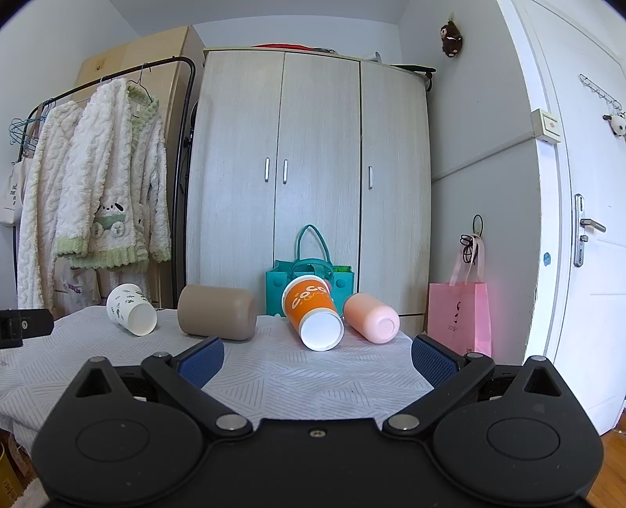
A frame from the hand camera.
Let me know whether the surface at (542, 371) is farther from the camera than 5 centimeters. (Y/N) Y.
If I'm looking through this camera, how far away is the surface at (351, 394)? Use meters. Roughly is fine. 0.28 meters.
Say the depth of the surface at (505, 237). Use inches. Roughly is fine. 31 inches.
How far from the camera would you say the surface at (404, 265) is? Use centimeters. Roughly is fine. 126 centimeters.
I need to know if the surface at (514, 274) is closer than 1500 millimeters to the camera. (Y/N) Y.
